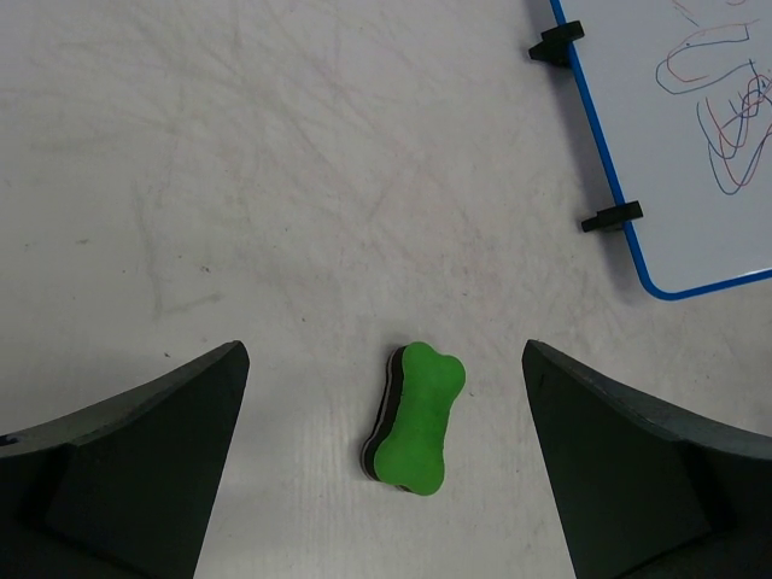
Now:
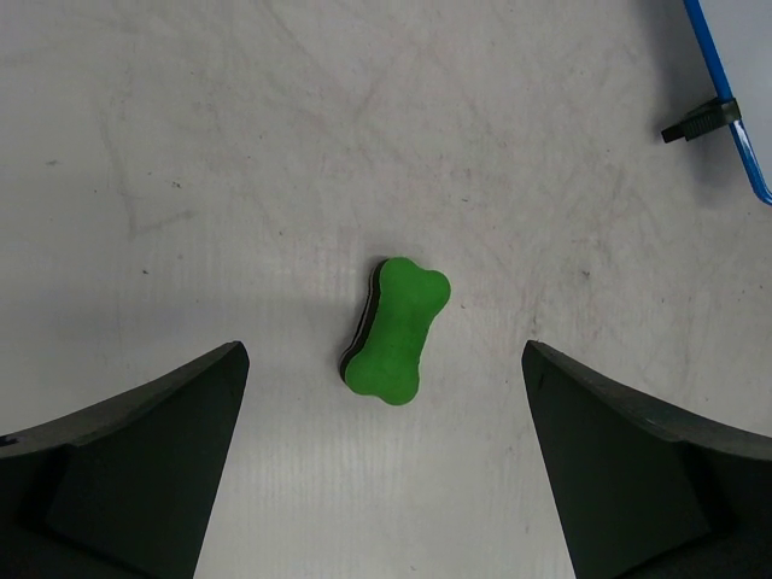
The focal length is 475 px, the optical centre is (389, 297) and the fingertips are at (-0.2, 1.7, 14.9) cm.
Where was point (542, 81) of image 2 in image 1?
[515, 199]
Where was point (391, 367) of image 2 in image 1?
[417, 453]
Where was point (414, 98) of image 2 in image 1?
[416, 205]
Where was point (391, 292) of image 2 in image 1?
[413, 375]
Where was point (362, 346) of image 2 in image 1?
[389, 431]
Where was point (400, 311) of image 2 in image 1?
[423, 395]
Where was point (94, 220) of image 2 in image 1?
[120, 299]
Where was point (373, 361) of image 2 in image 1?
[400, 446]
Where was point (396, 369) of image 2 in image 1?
[422, 455]
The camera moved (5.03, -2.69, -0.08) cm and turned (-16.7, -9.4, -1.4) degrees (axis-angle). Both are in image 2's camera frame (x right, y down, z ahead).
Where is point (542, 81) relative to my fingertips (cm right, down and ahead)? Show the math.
Same point in image 1: (515, 199)
Lens distortion: small
Without the rotation = (515, 199) rotated by (16.7, 9.4, 1.4) degrees = (629, 33)
Disparity in x = 629 - 542 = 87 px
Pixels from centre = 629 - 389 = 240 px
Depth = (focal length * move right - pixels from centre * move ahead) / disparity = (475 * 5.03 - 240 * (-0.08)) / 87 = (2389.25 - (-19.2)) / 87 = 2408.45 / 87 = 27.7 cm
Right of the camera = (x - centre x) * depth / focal length = (542 - 389) * 27.7 / 475 = 8.9 cm
Down from the camera = (y - centre y) * depth / focal length = (81 - 297) * 27.7 / 475 = -12.6 cm
Offset = (right, down, depth) - fingertips = (8.9, -12.6, 27.7) - (-0.2, 1.7, 14.9) = (9.1, -14.3, 12.8) cm
Between the fingers? no
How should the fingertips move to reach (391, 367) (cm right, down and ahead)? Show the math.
Same point in image 1: (417, 453)
Lens distortion: small
Without the rotation = (417, 453) rotated by (16.7, 9.4, 1.4) degrees = (492, 312)
Disparity in x = 492 - 391 = 101 px
Pixels from centre = 492 - 389 = 103 px
Depth = (focal length * move right - pixels from centre * move ahead) / disparity = (475 * 5.03 - 103 * (-0.08)) / 101 = (2389.25 - (-8.24)) / 101 = 2397.49 / 101 = 23.7 cm
Right of the camera = (x - centre x) * depth / focal length = (391 - 389) * 23.7 / 475 = 0.1 cm
Down from the camera = (y - centre y) * depth / focal length = (367 - 297) * 23.7 / 475 = 3.5 cm
Offset = (right, down, depth) - fingertips = (0.1, 3.5, 23.7) - (-0.2, 1.7, 14.9) = (0.3, 1.8, 8.8) cm
Between the fingers? no
